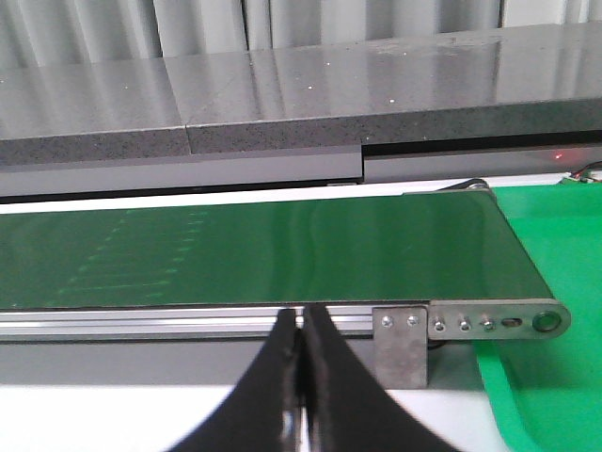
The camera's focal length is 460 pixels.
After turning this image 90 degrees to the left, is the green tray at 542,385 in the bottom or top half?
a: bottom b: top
b
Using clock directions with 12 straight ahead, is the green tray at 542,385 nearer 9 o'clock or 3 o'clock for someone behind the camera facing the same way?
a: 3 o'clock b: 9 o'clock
a
